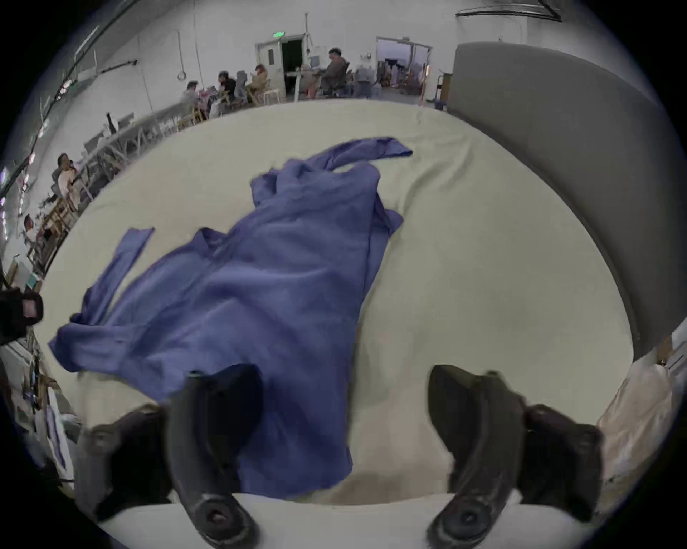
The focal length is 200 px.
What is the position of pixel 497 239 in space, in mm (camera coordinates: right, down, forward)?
(200, -45, 212)

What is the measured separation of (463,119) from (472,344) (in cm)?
117.4

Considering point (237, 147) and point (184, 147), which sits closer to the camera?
point (237, 147)

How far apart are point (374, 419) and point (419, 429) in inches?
1.29

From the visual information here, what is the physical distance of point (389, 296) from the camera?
165mm

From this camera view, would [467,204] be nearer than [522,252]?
No

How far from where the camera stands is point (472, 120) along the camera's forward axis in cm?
67.1

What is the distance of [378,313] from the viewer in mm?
156

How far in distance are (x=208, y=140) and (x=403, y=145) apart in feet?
2.095

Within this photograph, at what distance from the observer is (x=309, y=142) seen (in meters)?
0.377

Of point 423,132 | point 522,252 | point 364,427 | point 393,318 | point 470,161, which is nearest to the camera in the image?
point 364,427

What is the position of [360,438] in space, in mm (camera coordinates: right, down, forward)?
(11, 108, 106)

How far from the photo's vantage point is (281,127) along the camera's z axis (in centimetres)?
47.7

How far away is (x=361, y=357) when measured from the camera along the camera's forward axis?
0.450ft

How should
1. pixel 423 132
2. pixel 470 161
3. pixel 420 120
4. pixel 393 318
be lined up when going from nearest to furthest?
1. pixel 393 318
2. pixel 470 161
3. pixel 423 132
4. pixel 420 120

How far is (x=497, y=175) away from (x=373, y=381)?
0.492 metres

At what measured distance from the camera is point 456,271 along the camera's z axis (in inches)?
7.13

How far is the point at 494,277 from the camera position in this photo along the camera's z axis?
17.7 cm

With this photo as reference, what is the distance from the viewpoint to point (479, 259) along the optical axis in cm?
19.1

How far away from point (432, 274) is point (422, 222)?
0.247 feet

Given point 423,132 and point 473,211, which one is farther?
point 423,132

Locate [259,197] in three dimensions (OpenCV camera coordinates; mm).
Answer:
(-113, -104, 247)

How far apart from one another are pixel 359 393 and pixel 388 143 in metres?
0.423
